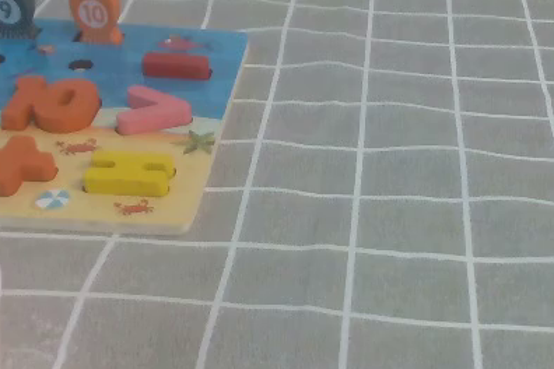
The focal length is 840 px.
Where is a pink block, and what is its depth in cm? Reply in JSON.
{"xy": [155, 111], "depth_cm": 39.7}
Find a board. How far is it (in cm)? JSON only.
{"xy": [55, 55], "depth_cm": 44.4}
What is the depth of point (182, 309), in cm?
31.2
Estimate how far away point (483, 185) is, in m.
0.38
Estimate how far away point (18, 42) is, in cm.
45.2
